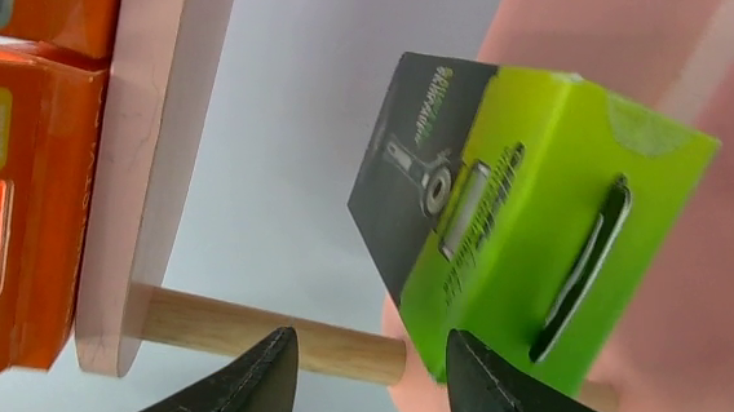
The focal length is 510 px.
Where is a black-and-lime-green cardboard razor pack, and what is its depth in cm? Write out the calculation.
Position in the image: (520, 194)
Edge pixels: (434, 375), (573, 74)
Span in pixels = √((573 − 434)² + (375 − 74)²) = 332 px
Actual span ≈ 9.5 cm
Depth = focal length × actual span / span in pixels = 510 × 9.5 / 332 = 14.6 cm
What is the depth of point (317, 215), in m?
0.505
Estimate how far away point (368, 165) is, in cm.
29.9
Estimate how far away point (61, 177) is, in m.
0.143
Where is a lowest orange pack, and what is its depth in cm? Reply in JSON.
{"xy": [31, 100], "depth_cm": 12.8}
